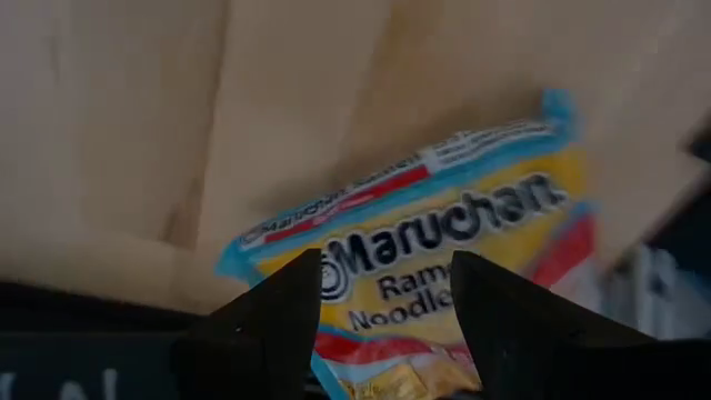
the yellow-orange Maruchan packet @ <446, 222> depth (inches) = 5.3
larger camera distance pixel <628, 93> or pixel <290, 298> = pixel <628, 93>
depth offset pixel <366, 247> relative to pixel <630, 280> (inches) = -2.7
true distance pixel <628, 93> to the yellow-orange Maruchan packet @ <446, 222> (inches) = 3.6
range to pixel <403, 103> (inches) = 5.4
